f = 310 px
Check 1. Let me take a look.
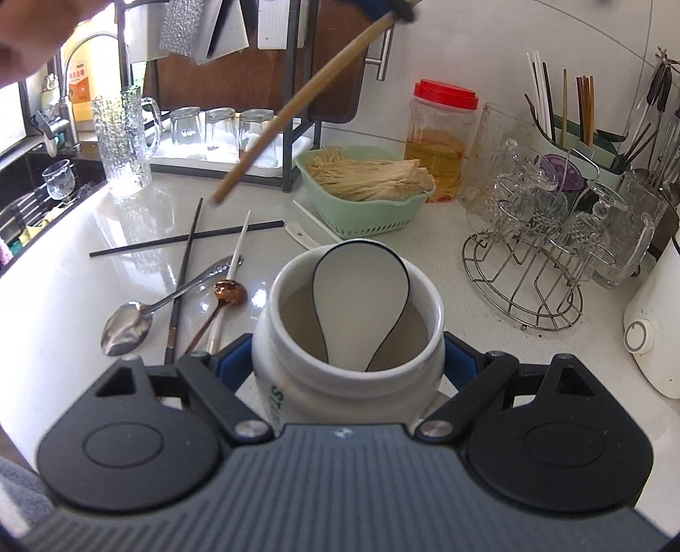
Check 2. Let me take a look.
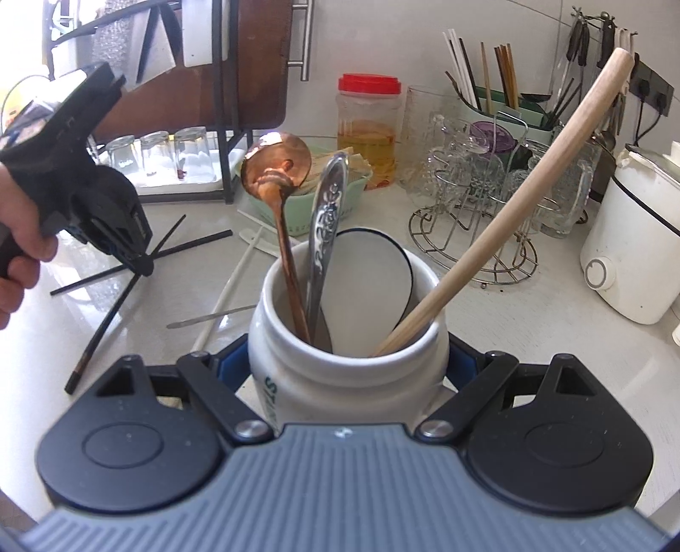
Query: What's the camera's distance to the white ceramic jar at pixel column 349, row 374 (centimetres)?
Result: 8.3 centimetres
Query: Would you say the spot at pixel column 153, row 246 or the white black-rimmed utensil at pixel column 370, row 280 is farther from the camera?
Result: the spot at pixel column 153, row 246
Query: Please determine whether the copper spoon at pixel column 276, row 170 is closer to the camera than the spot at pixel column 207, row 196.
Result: yes
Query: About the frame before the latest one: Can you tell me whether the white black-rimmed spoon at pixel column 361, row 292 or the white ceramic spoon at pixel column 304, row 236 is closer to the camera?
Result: the white black-rimmed spoon
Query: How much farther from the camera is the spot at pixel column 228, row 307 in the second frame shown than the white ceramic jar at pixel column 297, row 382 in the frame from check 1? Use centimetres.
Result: 18.3 centimetres
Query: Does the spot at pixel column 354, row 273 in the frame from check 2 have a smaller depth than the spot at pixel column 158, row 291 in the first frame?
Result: yes
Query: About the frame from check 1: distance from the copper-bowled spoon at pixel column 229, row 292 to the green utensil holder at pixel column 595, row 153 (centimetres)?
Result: 51.6 centimetres
